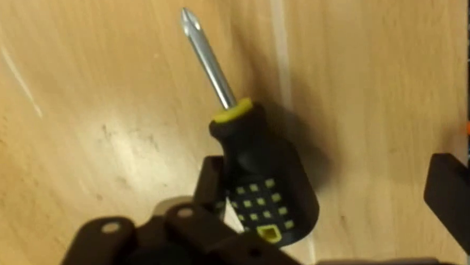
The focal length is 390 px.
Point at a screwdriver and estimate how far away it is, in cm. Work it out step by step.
Position in the image: (268, 189)
Endpoints: (189, 10), (292, 242)
Span in the image = √((292 − 189)² + (242 − 10)²) = 254 px
Physical span ≈ 10.8 cm
Distance from the camera = focal length × physical span / span in the image = 390 × 10.8 / 254 = 16.6 cm
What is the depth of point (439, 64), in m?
0.16
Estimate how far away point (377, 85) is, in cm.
16.4
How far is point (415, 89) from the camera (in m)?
0.16
